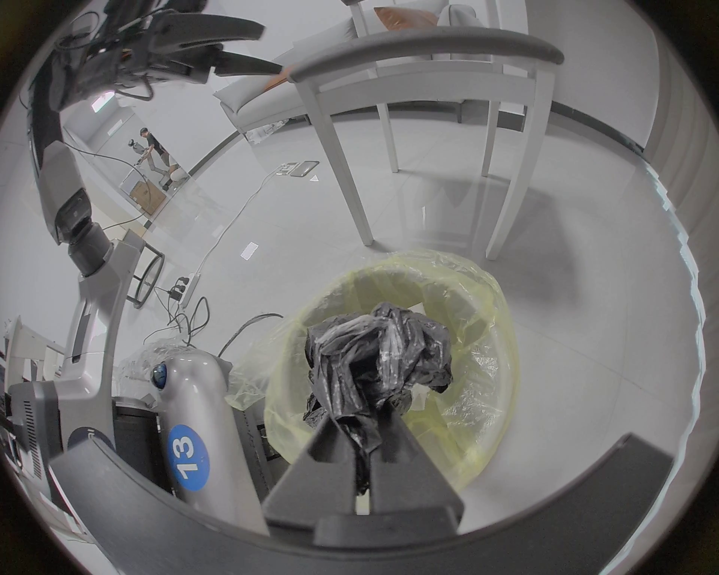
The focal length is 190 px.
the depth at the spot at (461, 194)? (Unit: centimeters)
54.2cm.

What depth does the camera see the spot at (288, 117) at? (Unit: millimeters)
1276mm.

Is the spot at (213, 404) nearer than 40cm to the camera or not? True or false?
True.

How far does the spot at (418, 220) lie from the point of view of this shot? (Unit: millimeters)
541mm.

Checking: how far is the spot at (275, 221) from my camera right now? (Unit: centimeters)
74.6cm.

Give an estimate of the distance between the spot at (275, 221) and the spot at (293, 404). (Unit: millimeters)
755mm.

